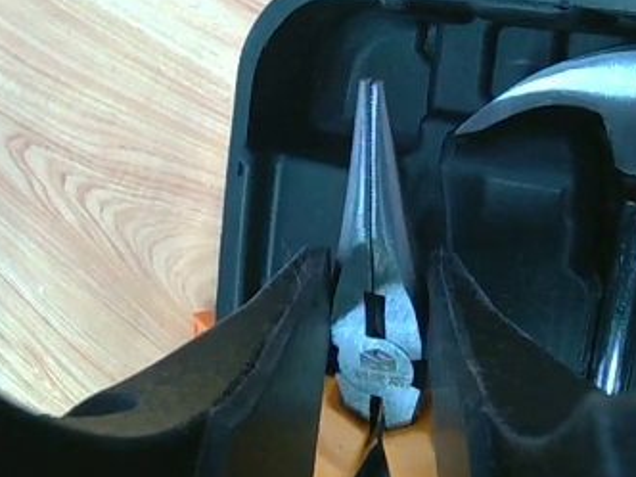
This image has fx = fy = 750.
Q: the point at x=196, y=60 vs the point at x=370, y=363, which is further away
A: The point at x=196, y=60
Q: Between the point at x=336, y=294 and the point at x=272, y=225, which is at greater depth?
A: The point at x=272, y=225
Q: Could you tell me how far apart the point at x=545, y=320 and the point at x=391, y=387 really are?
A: 1.3 in
